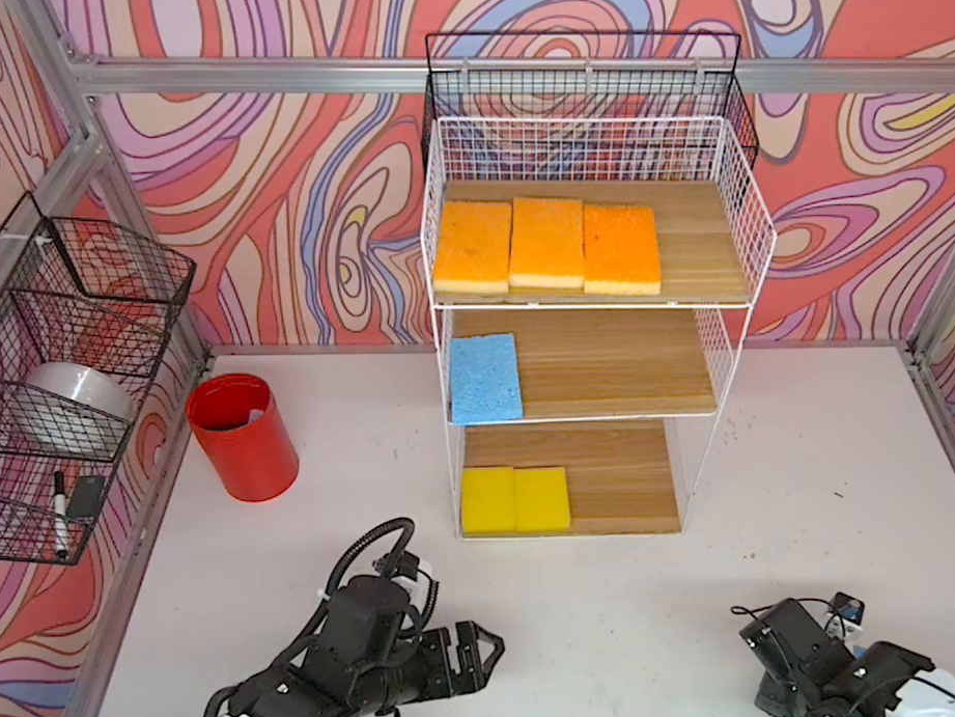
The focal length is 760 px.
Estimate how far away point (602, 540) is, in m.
1.016
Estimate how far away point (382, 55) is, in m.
0.933
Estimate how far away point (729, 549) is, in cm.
100.3
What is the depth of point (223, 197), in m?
1.064
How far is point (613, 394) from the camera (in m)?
0.841
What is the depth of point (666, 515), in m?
1.027
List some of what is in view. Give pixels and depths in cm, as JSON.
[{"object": "red plastic cup", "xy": [255, 459], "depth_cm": 103.2}]
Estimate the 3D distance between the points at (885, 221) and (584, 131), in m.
0.473
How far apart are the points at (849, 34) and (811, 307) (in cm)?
43.6
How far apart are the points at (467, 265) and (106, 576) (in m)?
0.683
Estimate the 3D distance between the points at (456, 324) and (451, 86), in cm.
28.5
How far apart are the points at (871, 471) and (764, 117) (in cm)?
51.8
